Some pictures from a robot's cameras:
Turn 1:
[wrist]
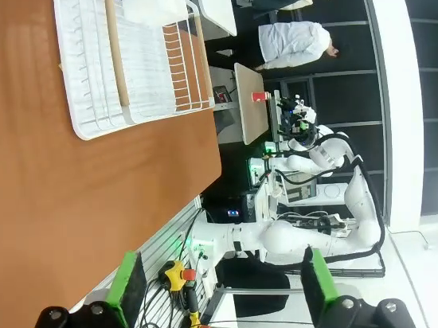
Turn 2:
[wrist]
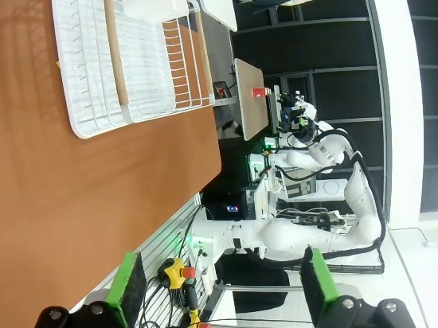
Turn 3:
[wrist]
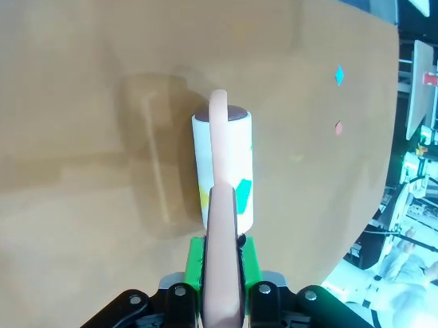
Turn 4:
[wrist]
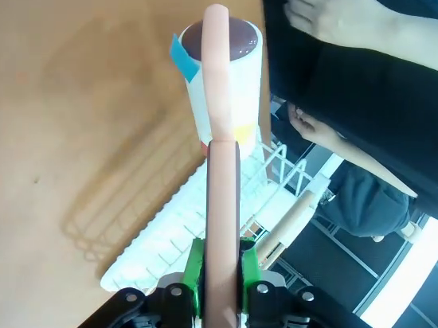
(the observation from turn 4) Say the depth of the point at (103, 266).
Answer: 0.34 metres
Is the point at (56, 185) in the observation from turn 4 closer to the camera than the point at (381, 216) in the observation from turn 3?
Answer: yes
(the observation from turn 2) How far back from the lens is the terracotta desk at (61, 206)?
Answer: 0.43 metres
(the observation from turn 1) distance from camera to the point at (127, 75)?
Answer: 0.64 metres
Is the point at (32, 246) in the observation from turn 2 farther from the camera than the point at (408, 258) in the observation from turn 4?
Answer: no
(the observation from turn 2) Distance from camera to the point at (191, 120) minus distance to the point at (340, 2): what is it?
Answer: -3.09 metres
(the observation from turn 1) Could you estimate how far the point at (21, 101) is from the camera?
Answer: 0.37 metres
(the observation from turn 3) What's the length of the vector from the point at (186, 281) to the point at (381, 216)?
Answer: 2.08 metres
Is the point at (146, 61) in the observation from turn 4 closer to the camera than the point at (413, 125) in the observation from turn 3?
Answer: yes
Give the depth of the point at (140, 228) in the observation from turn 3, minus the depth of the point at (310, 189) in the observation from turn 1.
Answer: -2.92 metres
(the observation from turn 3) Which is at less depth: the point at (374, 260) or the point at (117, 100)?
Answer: the point at (117, 100)
